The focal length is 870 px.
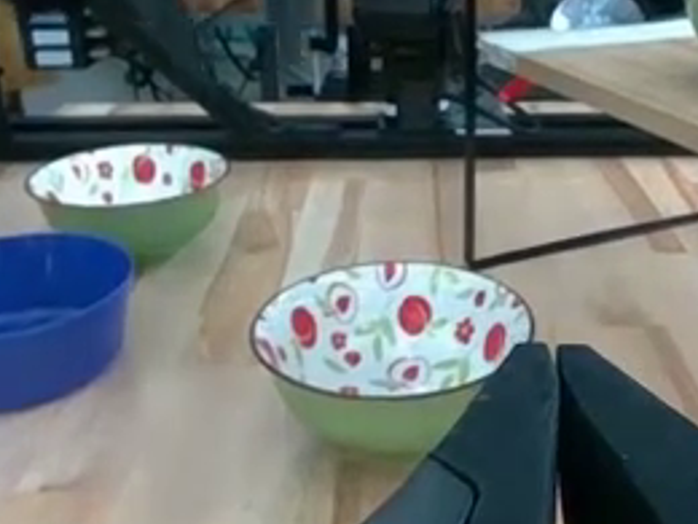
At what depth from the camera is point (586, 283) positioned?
1.721 feet

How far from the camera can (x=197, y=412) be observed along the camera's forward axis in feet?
1.40

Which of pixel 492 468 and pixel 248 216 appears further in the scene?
pixel 248 216

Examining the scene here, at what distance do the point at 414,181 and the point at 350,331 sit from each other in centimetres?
29.9

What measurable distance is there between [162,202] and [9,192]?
0.791ft

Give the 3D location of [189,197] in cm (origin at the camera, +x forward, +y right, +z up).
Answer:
(54.3, -9.2, 3.9)

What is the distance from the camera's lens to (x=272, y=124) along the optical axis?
774 millimetres

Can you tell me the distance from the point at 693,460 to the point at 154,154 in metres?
0.59

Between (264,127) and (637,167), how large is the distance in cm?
32.1

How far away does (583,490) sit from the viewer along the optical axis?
87 mm

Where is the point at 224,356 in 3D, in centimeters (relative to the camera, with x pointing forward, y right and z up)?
(47.3, -6.2, -4.9)

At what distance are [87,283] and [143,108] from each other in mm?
395

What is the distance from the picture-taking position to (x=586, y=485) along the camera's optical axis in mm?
85

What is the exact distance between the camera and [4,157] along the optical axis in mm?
791

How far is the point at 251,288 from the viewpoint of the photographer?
54.6 centimetres

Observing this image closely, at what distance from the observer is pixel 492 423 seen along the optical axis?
0.08 metres

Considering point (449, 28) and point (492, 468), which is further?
point (449, 28)

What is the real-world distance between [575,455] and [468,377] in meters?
0.32

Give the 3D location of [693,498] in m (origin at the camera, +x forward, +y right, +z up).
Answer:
(0.065, 0.027, -0.018)

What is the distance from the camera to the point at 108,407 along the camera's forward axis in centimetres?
43.4
